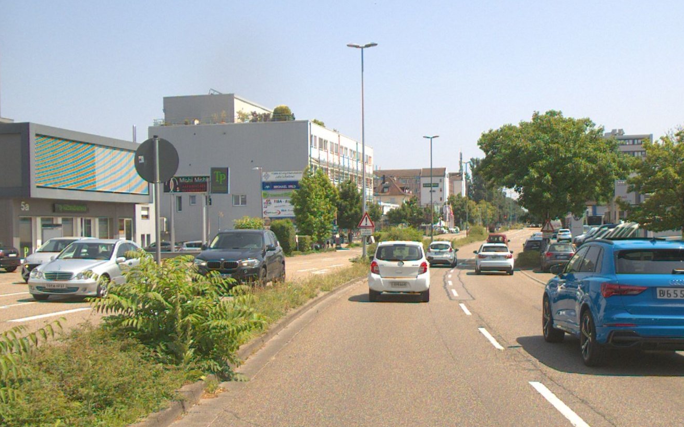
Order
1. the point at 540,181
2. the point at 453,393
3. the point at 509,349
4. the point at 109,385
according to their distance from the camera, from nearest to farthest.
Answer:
the point at 109,385 → the point at 453,393 → the point at 509,349 → the point at 540,181

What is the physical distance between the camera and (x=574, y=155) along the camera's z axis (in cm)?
4495

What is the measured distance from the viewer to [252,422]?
7.20 meters

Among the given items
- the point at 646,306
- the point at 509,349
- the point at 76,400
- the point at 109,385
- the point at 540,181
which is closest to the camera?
the point at 76,400

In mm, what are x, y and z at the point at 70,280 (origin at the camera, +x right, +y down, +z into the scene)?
(-6408, 1519, 20206)

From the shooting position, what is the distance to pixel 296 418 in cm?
727

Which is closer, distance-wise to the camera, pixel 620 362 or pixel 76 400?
pixel 76 400

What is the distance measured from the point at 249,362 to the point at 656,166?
24370mm

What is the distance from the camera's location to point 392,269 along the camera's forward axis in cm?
2114

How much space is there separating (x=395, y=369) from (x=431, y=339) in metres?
3.29

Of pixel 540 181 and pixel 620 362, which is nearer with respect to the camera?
pixel 620 362

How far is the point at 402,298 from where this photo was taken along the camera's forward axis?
2227 cm

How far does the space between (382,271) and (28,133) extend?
29.5 metres

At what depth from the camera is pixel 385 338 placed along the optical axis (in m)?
13.2

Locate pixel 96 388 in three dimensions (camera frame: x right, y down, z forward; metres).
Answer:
(-1.68, 1.14, 5.82)

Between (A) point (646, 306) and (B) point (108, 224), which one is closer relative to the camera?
(A) point (646, 306)

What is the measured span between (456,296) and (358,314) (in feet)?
21.0

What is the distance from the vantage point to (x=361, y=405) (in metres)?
7.88

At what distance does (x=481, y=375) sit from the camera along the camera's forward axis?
9.58 metres

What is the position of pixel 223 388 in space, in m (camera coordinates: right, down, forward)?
(-1.20, 1.71, 8.64)

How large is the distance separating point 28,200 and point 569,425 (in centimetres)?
4378

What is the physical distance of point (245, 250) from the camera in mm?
23582

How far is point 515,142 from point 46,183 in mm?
25843
